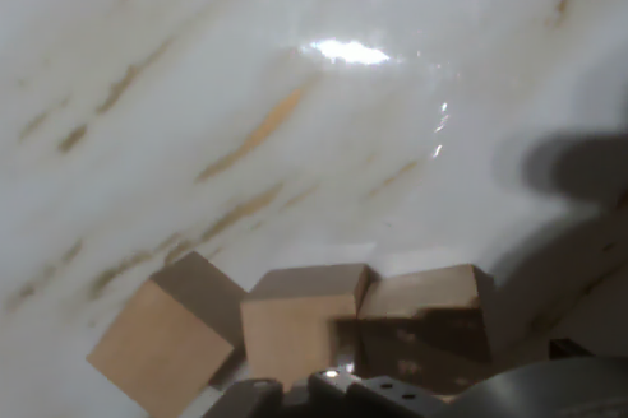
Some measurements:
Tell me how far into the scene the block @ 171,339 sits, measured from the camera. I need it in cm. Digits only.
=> 24.5
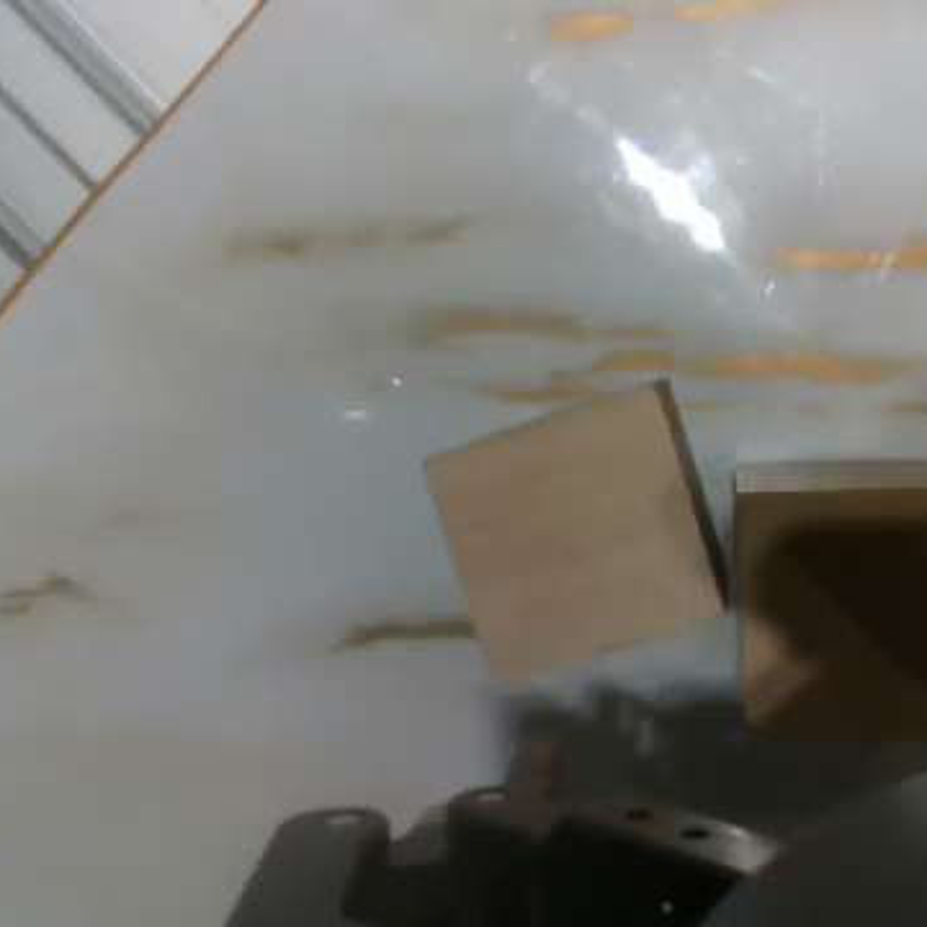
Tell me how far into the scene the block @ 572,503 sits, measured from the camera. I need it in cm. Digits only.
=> 23.1
